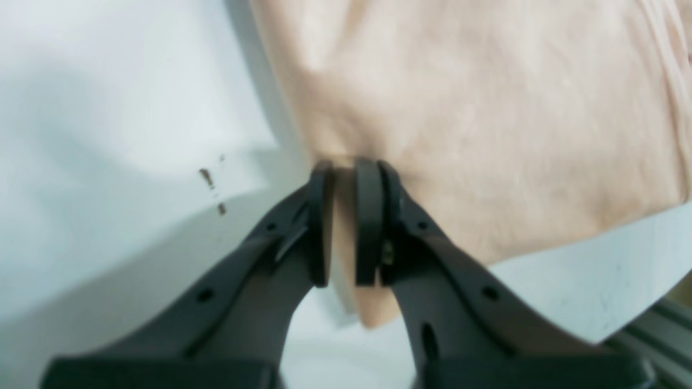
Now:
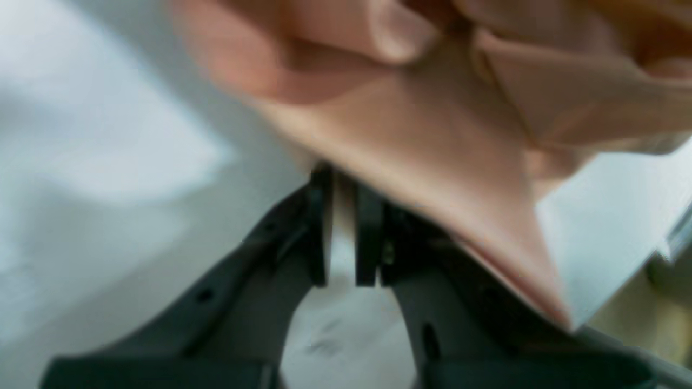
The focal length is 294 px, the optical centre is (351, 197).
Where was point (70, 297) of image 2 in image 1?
[251, 195]
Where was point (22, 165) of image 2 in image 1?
[229, 87]
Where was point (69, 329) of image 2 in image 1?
[248, 221]
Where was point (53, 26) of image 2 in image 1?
out of view
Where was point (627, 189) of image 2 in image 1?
out of view
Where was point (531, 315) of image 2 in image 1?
on the gripper
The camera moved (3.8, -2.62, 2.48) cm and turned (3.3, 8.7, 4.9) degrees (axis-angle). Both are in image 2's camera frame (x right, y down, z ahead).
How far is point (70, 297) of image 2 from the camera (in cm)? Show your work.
Same point in image 1: (251, 195)
Lens distortion: small
Without the rotation = (251, 195) rotated by (-3.3, -8.7, -4.9) degrees = (199, 224)
Parallax in x = 199 - 70 = 129 px
Pixels from centre = 199 - 351 = -152 px
Depth = (focal length * move right - pixels from centre * move ahead) / parallax = (294 * 3.8 - (-152) * 2.48) / 129 = (1117.2 - (-376.96)) / 129 = 1494.16 / 129 = 11.6 cm
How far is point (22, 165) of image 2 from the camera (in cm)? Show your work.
Same point in image 1: (229, 87)
Lens distortion: too large to triangulate
Estimated depth ~ 10.3 cm
